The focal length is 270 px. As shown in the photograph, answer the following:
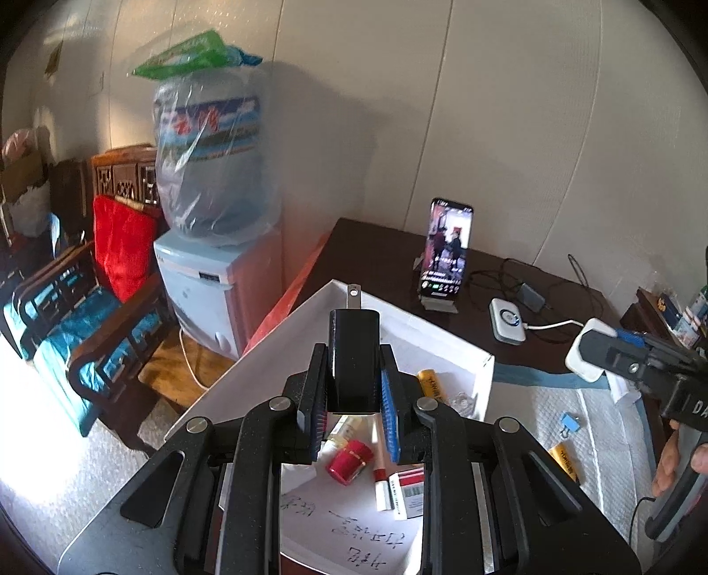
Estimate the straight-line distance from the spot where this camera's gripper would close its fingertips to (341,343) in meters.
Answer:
0.02

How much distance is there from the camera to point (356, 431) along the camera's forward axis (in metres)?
0.25

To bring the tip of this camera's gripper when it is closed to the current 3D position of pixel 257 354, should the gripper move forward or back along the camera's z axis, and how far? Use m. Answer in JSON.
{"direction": "forward", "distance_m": 0.156}

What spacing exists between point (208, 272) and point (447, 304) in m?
0.48

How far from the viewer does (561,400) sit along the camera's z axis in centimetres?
30.6

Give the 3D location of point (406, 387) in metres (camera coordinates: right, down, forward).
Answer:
(0.020, 0.035, 0.091)

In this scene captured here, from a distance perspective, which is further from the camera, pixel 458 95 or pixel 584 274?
pixel 584 274

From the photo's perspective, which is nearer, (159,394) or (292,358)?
(292,358)

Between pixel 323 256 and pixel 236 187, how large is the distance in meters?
0.23

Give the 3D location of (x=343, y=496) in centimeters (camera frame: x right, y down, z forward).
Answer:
(-0.7, 19.7, 20.5)

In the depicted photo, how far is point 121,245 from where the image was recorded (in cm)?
69.0

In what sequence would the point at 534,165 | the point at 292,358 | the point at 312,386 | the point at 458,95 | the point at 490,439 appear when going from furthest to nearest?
the point at 534,165 > the point at 458,95 > the point at 292,358 > the point at 312,386 > the point at 490,439

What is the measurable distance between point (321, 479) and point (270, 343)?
0.533 feet

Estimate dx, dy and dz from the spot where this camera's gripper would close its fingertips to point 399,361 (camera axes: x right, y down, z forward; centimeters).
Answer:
(6.4, 5.9, 21.3)

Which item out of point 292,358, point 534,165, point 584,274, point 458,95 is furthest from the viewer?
point 584,274

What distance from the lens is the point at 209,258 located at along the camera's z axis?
1.714ft

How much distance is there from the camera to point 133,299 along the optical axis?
0.59 m

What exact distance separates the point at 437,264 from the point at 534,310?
0.25 meters

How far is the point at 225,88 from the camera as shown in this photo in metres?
0.35

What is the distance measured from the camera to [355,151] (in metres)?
0.59

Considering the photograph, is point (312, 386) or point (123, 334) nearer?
point (312, 386)

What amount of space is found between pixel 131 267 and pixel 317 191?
2.257 ft

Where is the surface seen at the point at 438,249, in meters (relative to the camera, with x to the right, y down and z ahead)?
(0.141, -0.063, 0.419)

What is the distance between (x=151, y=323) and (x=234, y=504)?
893 millimetres

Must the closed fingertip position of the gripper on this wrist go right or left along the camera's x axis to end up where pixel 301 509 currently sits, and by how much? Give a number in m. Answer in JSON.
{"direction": "left", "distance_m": 0.045}

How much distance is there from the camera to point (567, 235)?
56.8cm

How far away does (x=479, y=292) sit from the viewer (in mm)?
490
